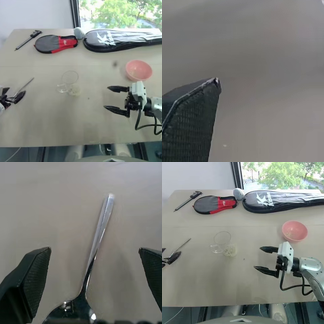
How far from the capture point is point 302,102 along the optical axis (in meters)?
0.235

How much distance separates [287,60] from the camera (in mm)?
278

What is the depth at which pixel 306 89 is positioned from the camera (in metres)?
0.243

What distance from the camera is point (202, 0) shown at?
0.408 metres

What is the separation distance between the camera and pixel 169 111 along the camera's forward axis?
76 millimetres

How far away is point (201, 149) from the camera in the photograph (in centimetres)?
8.6

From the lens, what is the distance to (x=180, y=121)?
0.251ft

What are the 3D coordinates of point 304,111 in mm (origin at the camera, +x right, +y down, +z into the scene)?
(43, 22, 226)

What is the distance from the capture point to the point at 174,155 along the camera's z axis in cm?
7.3

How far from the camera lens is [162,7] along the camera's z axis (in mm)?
412
